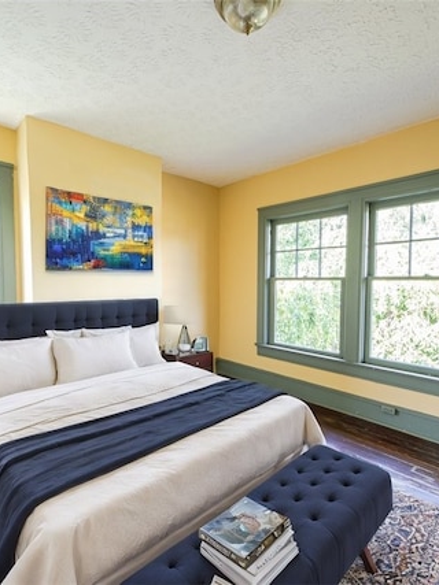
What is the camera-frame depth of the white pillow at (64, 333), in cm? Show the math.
Edges: (45, 334), (82, 333)
Physical span across the view ≈ 32.1 cm
Apparent span = sqrt((82 - 45)^2 + (334 - 333)^2) = 37 px
Focal length ≈ 320 px
Depth = focal length * physical span / apparent span = 320 * 32.1 / 37 = 277.6 cm
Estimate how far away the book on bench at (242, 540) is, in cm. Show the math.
Edges: (218, 514), (281, 571)
Physical span across the view ≈ 30.7 cm
Apparent span = sqrt((281 - 218)^2 + (571 - 514)^2) = 85 px
Depth = focal length * physical span / apparent span = 320 * 30.7 / 85 = 115.6 cm
